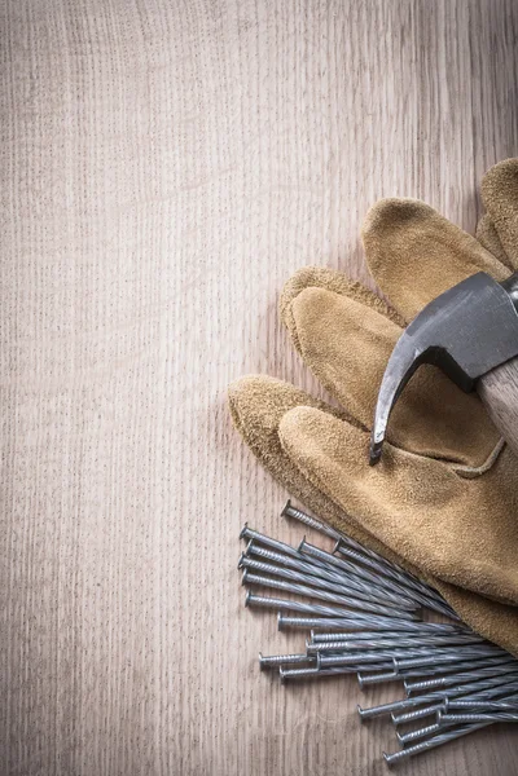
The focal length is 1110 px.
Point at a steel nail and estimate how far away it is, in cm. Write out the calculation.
Position in the image: (329, 613)
Edge pixels: (245, 600), (417, 629)
Apparent size = sqrt((417 - 245)^2 + (629 - 600)^2) = 174 px
True size: about 6.0 cm
Distance = focal length * true size / apparent size = 1110 * 6.0 / 174 = 38.3 cm
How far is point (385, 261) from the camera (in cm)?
40.2
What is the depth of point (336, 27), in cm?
42.0
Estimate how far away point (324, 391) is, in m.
0.40
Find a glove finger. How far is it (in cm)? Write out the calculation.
Position in the image: (361, 366)
Edge pixels: (292, 299), (486, 459)
Apparent size = sqrt((486 - 292)^2 + (459 - 299)^2) = 251 px
True size: about 8.8 cm
Distance = focal length * true size / apparent size = 1110 * 8.8 / 251 = 38.9 cm
